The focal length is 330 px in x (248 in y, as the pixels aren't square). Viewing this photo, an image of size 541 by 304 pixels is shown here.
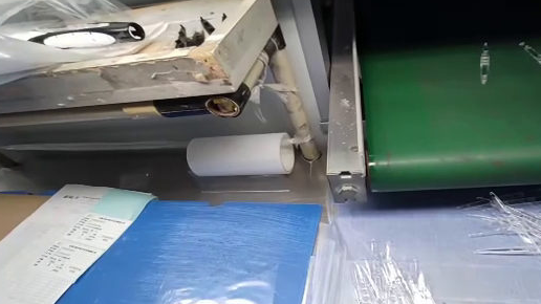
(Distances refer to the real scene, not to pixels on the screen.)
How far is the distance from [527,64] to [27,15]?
0.597 m

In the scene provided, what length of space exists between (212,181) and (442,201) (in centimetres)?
38.7

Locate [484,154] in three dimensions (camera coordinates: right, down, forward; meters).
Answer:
(0.223, 0.004, 0.327)

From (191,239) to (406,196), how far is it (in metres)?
0.338

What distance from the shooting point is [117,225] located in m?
0.578

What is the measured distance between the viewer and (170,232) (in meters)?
0.530

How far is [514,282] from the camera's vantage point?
320 mm

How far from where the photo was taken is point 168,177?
2.132 ft

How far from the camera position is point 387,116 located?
0.403 metres

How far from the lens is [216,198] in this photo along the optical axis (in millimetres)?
568

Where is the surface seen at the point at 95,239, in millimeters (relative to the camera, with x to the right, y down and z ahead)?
(-292, 197, 560)

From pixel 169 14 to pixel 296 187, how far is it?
34.2 centimetres

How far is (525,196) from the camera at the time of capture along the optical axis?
40.7 cm

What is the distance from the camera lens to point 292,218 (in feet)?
1.602

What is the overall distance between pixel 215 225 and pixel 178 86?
315mm

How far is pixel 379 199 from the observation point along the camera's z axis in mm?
469

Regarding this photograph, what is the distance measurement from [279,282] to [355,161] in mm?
230

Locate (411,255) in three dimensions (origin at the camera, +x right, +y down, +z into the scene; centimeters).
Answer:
(17.4, 17.1, 37.4)
